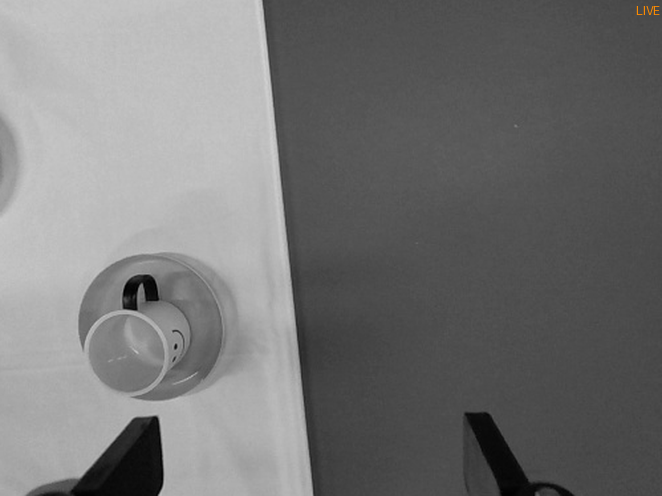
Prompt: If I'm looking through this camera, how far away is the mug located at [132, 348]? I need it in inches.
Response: I'd estimate 25.3 inches.

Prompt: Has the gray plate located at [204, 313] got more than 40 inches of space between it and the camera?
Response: No.

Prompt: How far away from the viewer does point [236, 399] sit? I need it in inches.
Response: 25.6 inches, roughly.

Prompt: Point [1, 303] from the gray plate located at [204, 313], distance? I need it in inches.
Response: My estimate is 10.7 inches.

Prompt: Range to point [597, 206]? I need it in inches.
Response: 23.2 inches or so.

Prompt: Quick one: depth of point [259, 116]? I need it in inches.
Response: The depth is 24.3 inches.

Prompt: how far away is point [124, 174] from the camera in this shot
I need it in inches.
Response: It's about 25.2 inches away.

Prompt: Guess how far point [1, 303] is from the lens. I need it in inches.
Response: It's about 26.4 inches away.

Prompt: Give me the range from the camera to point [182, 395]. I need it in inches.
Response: Depth: 25.9 inches.

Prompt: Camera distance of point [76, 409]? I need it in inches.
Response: The depth is 26.5 inches.

